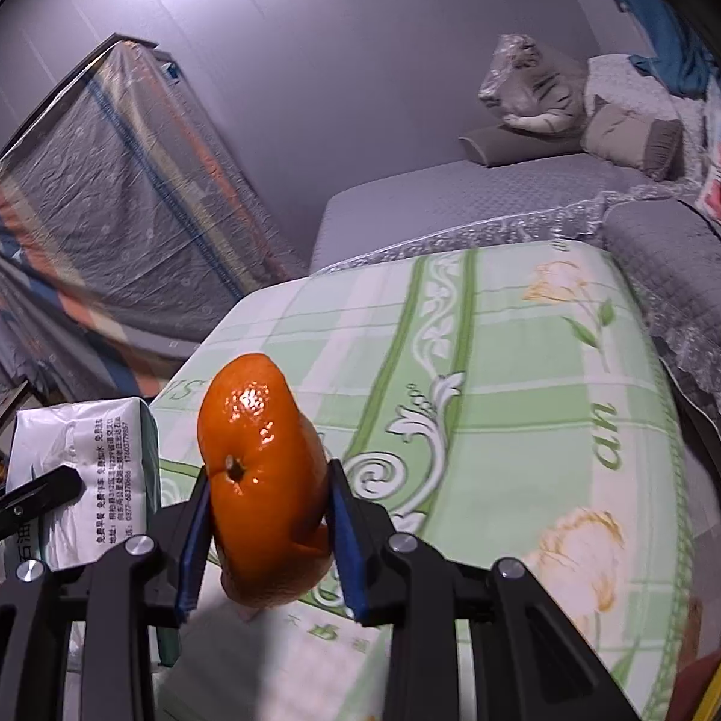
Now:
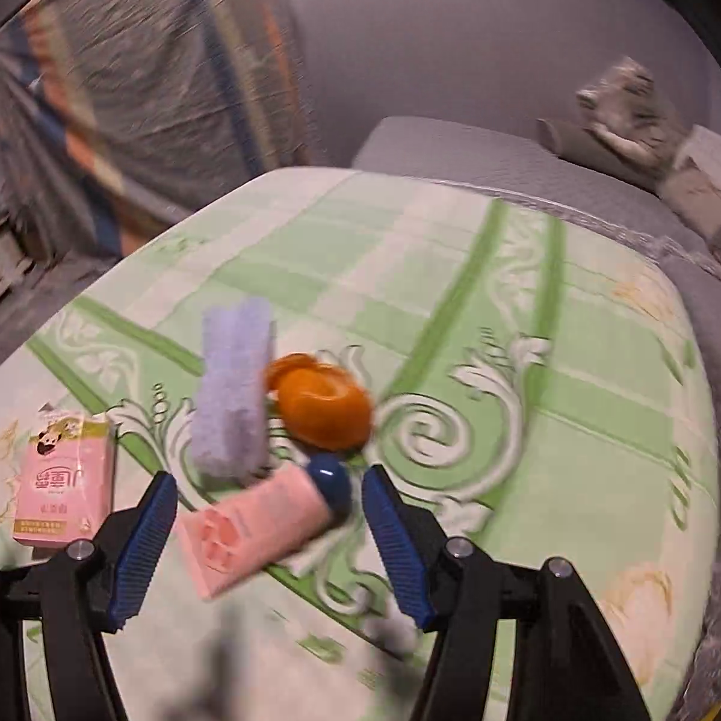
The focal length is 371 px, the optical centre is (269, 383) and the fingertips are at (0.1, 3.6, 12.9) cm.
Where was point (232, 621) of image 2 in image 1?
[265, 630]
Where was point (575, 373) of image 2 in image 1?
[487, 389]
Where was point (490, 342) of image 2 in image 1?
[415, 394]
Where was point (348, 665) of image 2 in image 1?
[342, 639]
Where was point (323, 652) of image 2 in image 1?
[325, 634]
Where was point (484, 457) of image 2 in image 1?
[417, 479]
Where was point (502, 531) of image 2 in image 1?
[436, 525]
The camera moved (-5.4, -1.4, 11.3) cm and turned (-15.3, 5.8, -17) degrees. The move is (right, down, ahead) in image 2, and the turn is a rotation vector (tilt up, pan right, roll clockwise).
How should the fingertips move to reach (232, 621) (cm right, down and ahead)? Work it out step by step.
Match in image 1: (265, 630)
Lens distortion: too large to triangulate
Estimated depth ≈ 16.0 cm
Right of the camera ≈ -1.9 cm
Down from the camera ≈ 12.1 cm
Offset = (right, down, depth) - fingertips = (-1.9, 12.1, 16.0) - (0.1, 3.6, 12.9) = (-2.0, 8.5, 3.1) cm
Would closing now pinch that exact spot? no
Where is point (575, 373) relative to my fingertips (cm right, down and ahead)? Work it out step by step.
Match in image 1: (487, 389)
Lens distortion: too large to triangulate
Estimated depth ≈ 20.8 cm
Right of the camera ≈ 23.0 cm
Down from the camera ≈ -0.8 cm
Offset = (right, down, depth) - fingertips = (23.0, -0.8, 20.8) - (0.1, 3.6, 12.9) = (22.9, -4.4, 7.9) cm
Would closing now pinch that exact spot? no
